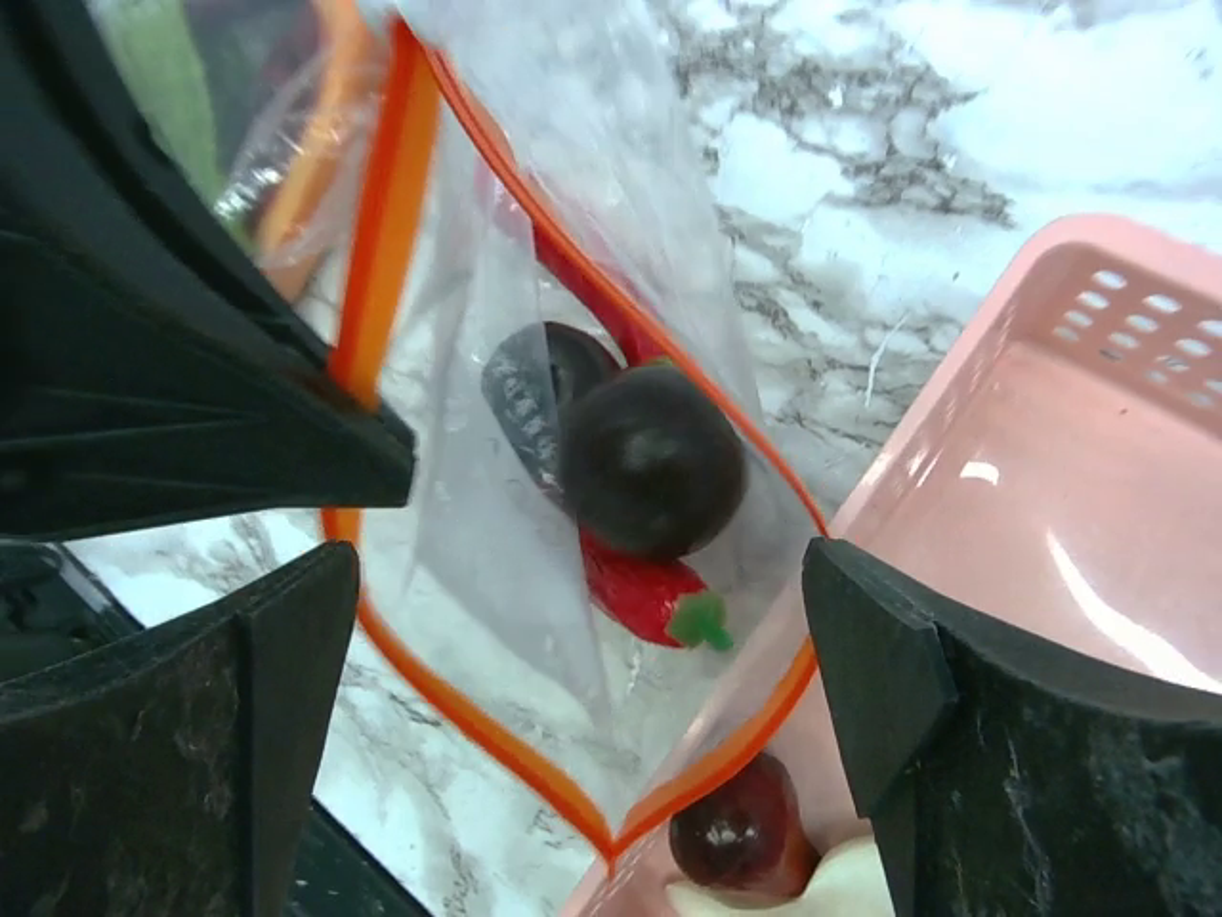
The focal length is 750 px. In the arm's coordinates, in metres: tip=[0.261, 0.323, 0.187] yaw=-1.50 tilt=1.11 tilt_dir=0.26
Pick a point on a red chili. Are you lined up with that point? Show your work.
Red chili: pixel (663, 602)
Spot straight below the gripper: (705, 574)
Error right in the picture ≈ -0.012 m
Error up in the picture ≈ -0.009 m
Picture right, in the arm's axes = (cos(yaw), sin(yaw)) = (cos(-1.50), sin(-1.50)) = (0.071, -0.997)
Picture up, in the arm's axes = (-sin(yaw), cos(yaw)) = (0.997, 0.071)
Move = error right × picture right + error up × picture up = -0.012 × (0.071, -0.997) + (-0.009) × (0.997, 0.071) = (-0.010, 0.011) m
New position = tip + move = (0.261, 0.323) + (-0.010, 0.011) = (0.251, 0.334) m
Length of the move = √((-0.010)² + 0.011²) = 0.015 m
Lined up (within 0.02 m)? 0.015 < 0.02, so yes
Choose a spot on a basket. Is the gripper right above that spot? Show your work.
Basket: pixel (1045, 486)
Spot straight below the gripper: (705, 574)
Error right in the picture ≈ 0.113 m
Error up in the picture ≈ 0.030 m
Picture right, in the arm's axes = (cos(yaw), sin(yaw)) = (cos(-1.50), sin(-1.50)) = (0.071, -0.997)
Picture up, in the arm's axes = (-sin(yaw), cos(yaw)) = (0.997, 0.071)
Move = error right × picture right + error up × picture up = 0.113 × (0.071, -0.997) + 0.030 × (0.997, 0.071) = (0.038, -0.111) m
New position = tip + move = (0.261, 0.323) + (0.038, -0.111) = (0.299, 0.212) m
Length of the move = √(0.038² + (-0.111)²) = 0.117 m
Lined up (within 0.02 m)? 0.117 ≥ 0.02, so no
